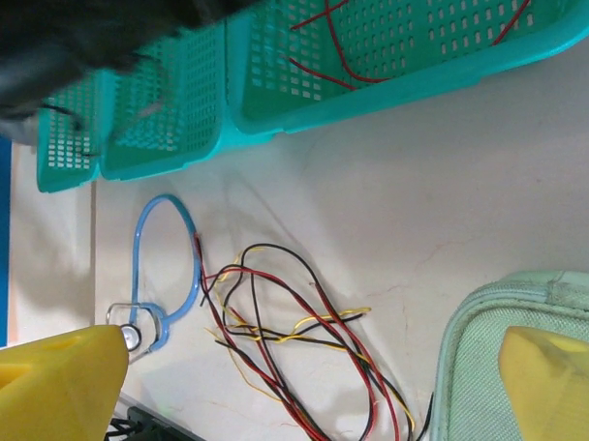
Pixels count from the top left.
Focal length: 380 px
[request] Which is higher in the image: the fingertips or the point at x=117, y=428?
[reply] the fingertips
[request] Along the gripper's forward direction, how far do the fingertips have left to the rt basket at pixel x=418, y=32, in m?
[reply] 0.291m
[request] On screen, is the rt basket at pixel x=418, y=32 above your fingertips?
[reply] yes
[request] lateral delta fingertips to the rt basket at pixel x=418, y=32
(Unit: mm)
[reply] right 91mm
